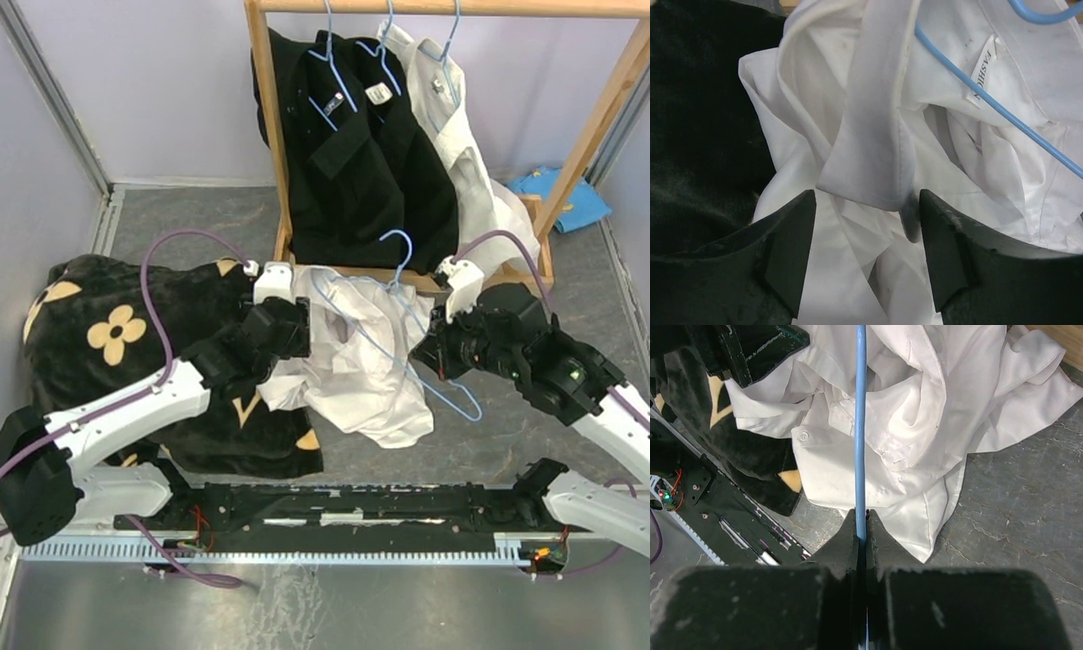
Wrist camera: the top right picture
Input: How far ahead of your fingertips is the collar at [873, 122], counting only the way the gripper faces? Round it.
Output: Around 1 cm
